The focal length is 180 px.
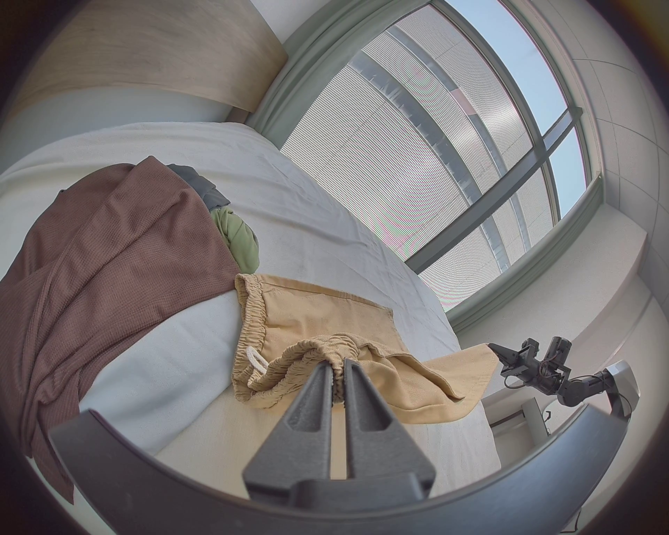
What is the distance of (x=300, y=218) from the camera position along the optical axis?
20.86 inches

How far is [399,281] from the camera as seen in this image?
34.55 inches

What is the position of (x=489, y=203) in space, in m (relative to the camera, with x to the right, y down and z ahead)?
(1.195, -0.498, 1.086)

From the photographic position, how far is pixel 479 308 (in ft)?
4.99

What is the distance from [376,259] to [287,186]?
49.6 cm

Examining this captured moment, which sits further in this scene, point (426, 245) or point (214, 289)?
point (426, 245)

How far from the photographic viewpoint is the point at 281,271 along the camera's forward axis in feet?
1.13

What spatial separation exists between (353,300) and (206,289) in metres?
0.33

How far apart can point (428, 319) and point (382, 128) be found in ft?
3.76

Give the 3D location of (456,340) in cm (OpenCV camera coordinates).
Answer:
(84.4, 50.2, 106.2)

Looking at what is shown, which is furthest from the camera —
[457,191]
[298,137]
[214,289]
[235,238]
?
[457,191]

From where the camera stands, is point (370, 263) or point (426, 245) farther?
point (426, 245)

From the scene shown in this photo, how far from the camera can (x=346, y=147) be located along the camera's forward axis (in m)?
1.00

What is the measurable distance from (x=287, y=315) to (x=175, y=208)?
0.20 m

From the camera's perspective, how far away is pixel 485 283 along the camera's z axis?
4.921ft

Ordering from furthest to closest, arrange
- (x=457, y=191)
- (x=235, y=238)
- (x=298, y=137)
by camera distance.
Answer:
(x=457, y=191), (x=298, y=137), (x=235, y=238)

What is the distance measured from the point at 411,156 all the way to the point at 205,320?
1337 mm

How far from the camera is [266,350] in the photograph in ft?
0.61

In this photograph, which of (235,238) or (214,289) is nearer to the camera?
(214,289)

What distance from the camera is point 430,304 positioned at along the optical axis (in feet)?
3.57

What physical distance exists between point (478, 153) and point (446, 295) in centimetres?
127.2

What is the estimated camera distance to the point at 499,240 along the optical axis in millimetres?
1255

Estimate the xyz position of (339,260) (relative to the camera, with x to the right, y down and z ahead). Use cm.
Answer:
(1.4, -2.5, 54.8)
